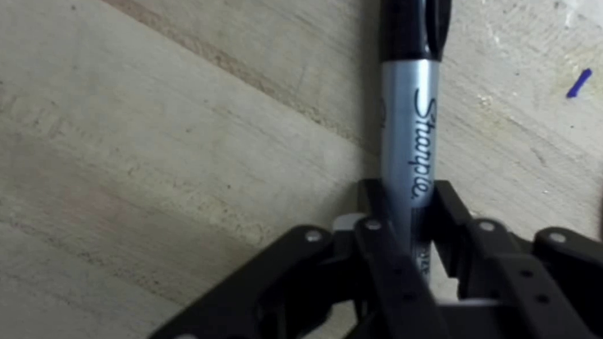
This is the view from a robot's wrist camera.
Question: The marker seen at (410, 113) is how far from the camera?
Answer: 5.7 inches

Question: what depth is the spot at (240, 46) at
Answer: 6.3 inches

Question: Work out which of the spot at (167, 268) and the spot at (441, 253) is closer to the camera.
Answer: the spot at (441, 253)

Question: Report the depth value at the spot at (362, 3).
Answer: 6.3 inches

Question: distance from camera to the spot at (54, 24)?
Answer: 6.2 inches

